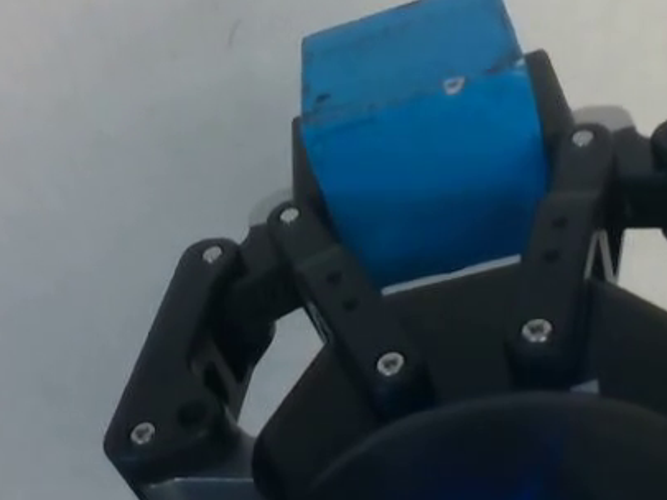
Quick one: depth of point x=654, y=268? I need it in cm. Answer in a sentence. The range from the camera to point x=654, y=268 is 51.4 cm.
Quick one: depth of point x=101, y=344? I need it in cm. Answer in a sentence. The range from the camera to point x=101, y=344 is 55.7 cm.
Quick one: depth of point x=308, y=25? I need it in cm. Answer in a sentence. The range from the camera to point x=308, y=25 is 44.3 cm.
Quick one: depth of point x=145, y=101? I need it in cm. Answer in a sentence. The range from the camera to point x=145, y=101 is 46.7 cm.
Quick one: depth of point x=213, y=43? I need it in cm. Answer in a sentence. The range from the camera to point x=213, y=43 is 44.9 cm.
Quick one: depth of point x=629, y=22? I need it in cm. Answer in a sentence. The range from the camera to point x=629, y=22 is 43.9 cm.
